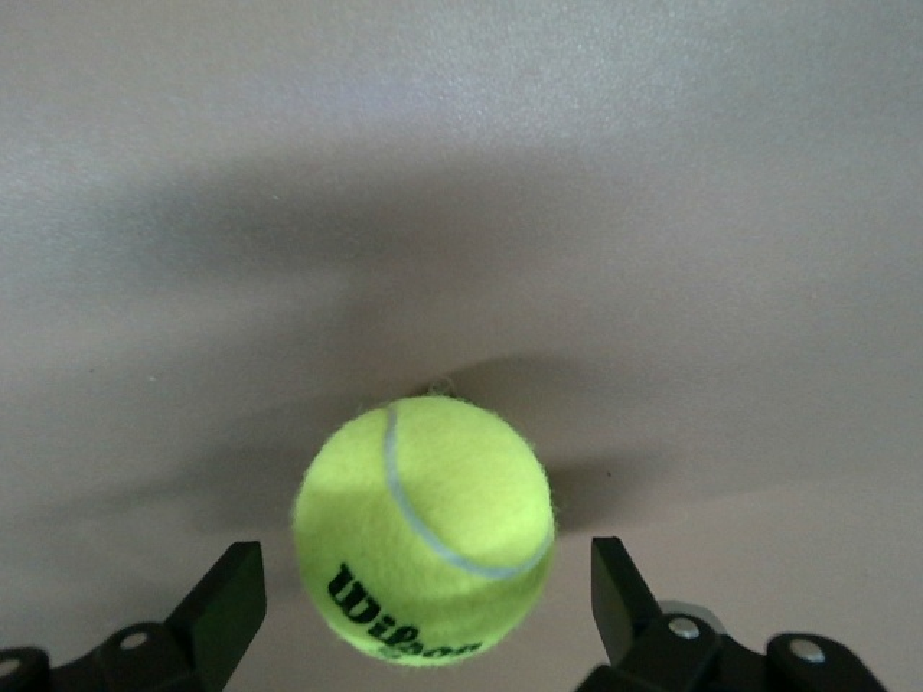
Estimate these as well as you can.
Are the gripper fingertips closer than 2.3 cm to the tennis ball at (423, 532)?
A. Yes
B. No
B
